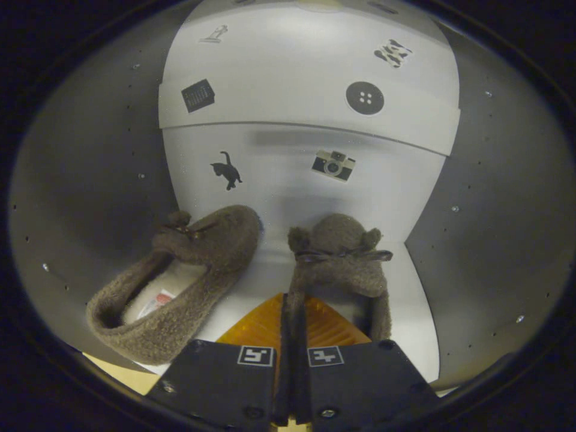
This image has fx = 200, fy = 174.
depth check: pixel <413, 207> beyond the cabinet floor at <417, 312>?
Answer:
yes
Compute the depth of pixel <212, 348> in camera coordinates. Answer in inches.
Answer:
2.4
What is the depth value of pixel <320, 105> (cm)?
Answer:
15.9
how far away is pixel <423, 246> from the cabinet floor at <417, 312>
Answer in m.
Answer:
0.097
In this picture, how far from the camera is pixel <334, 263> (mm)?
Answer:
140
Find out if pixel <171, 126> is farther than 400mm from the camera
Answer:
no
